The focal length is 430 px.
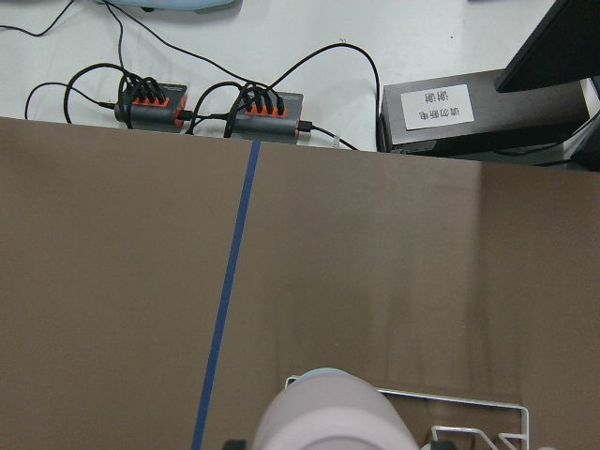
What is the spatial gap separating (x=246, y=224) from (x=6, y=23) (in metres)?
0.60

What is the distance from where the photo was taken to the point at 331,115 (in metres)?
0.61

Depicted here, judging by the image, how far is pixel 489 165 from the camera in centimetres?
46.8

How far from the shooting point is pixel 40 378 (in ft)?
1.56

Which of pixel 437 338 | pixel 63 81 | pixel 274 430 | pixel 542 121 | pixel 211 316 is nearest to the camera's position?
pixel 274 430

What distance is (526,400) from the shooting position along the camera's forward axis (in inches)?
16.30

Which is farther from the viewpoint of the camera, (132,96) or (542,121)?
(132,96)

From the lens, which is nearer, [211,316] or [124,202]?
[211,316]

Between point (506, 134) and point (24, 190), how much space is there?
1.935 ft

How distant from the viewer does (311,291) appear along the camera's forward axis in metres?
0.46

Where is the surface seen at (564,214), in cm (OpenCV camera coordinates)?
(27.3, -1.0, 44.8)

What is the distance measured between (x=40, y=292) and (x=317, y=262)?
0.32 m

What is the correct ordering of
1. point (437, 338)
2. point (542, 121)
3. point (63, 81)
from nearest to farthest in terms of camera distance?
point (437, 338)
point (542, 121)
point (63, 81)

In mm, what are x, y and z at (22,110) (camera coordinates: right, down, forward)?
(-441, -179, 683)

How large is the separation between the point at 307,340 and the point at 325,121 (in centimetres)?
31.4

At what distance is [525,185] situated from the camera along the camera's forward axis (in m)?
0.46

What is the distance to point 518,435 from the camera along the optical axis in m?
0.40

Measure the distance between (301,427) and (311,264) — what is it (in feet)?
1.04

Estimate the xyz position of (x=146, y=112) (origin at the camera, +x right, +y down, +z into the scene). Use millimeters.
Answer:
(-219, -158, 614)

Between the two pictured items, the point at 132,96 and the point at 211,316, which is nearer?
the point at 211,316

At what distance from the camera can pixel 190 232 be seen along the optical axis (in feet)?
1.62

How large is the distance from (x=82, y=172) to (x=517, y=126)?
1.715ft

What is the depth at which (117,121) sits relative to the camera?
2.143ft
